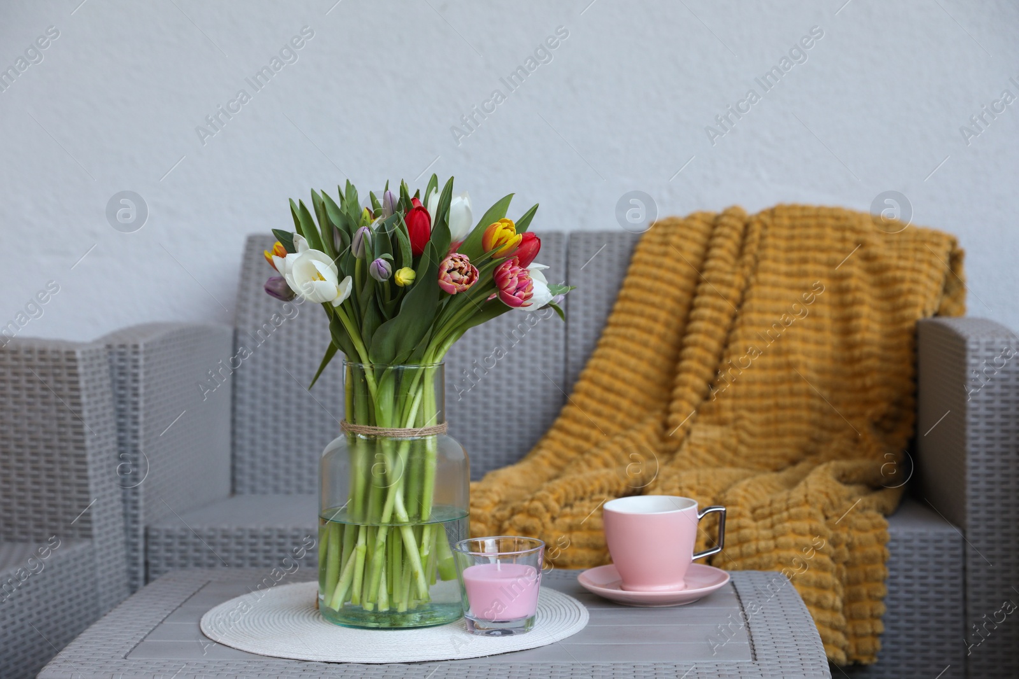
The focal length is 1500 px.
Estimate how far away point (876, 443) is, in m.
2.292
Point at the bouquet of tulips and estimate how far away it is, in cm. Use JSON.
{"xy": [387, 331], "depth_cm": 144.4}
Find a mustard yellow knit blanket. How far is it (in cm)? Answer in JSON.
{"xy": [748, 401], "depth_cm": 238.7}
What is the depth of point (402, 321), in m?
1.441
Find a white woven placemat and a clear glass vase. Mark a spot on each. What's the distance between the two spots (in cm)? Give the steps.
White woven placemat: at (330, 643), depth ≈ 140.4 cm
Clear glass vase: at (391, 503), depth ≈ 144.1 cm
Gap across the image ≈ 13.8 cm
Depth gap = 144.1 − 140.4 = 3.7 cm
Distance = √(gap across the image² + depth gap²) = √(13.8² + 3.7²) = 14.3 cm
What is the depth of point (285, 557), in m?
2.153
